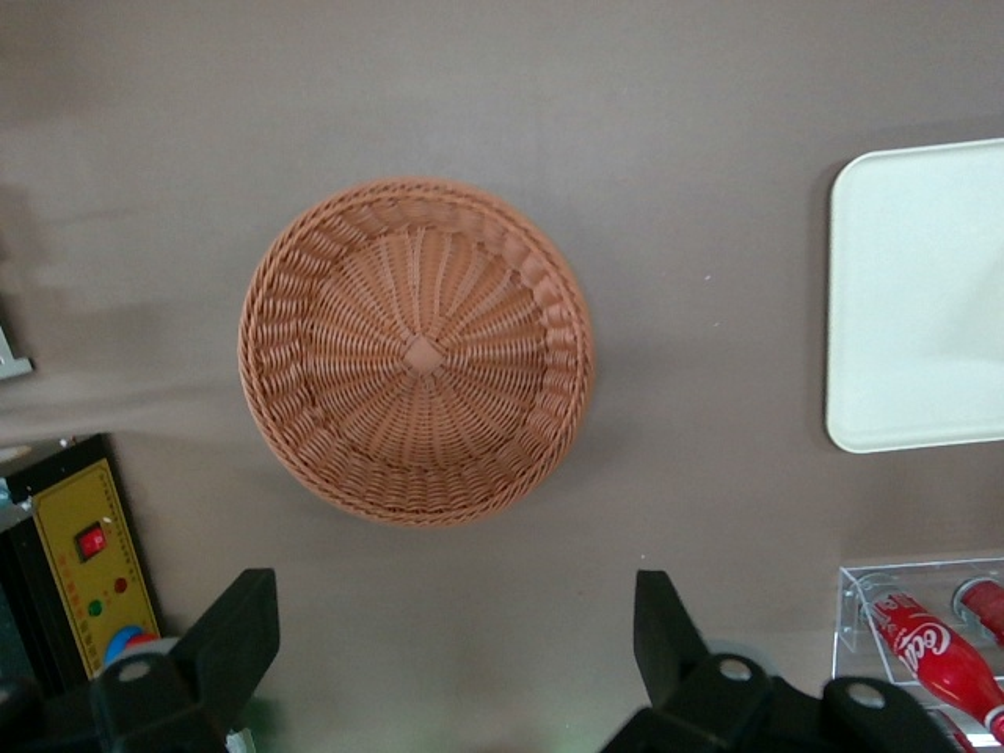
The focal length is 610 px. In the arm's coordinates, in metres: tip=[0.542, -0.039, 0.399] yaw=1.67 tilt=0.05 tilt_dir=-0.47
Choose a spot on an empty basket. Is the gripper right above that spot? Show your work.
Empty basket: at (416, 350)
Spot straight below the gripper: (500, 354)
Offset right in the image ≈ -0.076 m
Offset up in the image ≈ 0.005 m
Image right, in the arm's axes = (cos(yaw), sin(yaw)) = (cos(1.67), sin(1.67)) = (-0.099, 0.995)
Image up, in the arm's axes = (-sin(yaw), cos(yaw)) = (-0.995, -0.099)
Move = offset right * image right + offset up * image up = -0.076 * (-0.099, 0.995) + 0.005 * (-0.995, -0.099) = (0.003, -0.076) m
Target = tip + move = (0.542, -0.039) + (0.003, -0.076) = (0.545, -0.115) m
Distance to move = sqrt(0.003^2 + (-0.076)^2) = 0.076 m
Lined up (within 0.02 m)? 0.076 >= 0.02, so no
